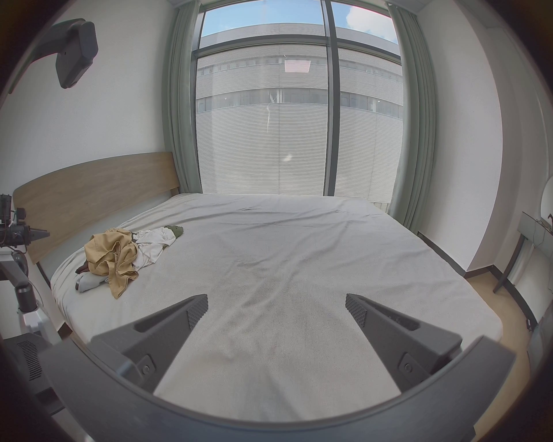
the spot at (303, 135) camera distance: 1.305 m.
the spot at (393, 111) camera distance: 1.005 m.
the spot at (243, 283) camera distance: 0.424 m.
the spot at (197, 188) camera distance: 1.465 m.
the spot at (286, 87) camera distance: 1.127 m.
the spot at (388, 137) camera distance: 1.119 m.
